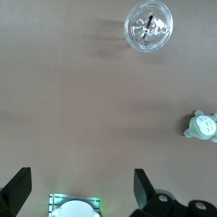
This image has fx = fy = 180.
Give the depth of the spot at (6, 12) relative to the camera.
Roughly 17.9 in from the viewpoint.

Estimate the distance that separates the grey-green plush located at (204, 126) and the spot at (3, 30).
25.1 in

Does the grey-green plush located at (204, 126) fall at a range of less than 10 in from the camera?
no

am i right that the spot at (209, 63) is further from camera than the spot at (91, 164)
no

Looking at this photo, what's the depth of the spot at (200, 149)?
Maybe 24.9 in.

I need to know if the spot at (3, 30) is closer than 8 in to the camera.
no

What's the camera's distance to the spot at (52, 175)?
About 24.7 in from the camera.

